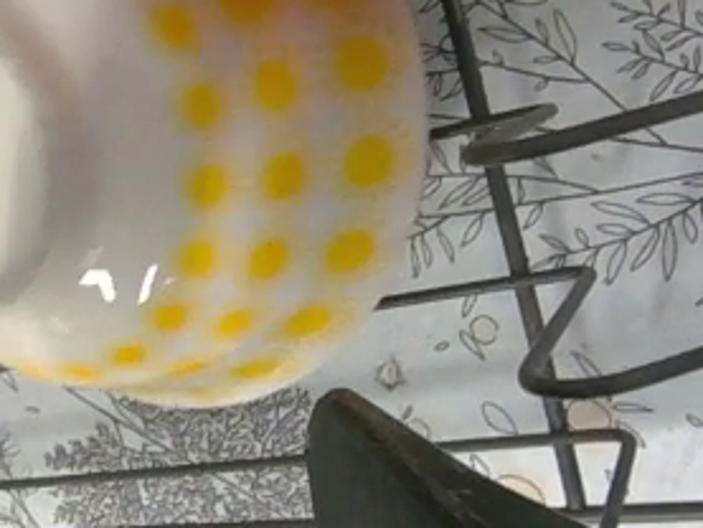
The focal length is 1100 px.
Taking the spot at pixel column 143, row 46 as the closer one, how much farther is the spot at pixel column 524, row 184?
I'd say 2.6 inches.

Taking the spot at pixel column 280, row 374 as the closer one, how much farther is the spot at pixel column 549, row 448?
I'd say 1.7 inches.

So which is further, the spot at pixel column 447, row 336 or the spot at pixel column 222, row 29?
Looks like the spot at pixel column 447, row 336.

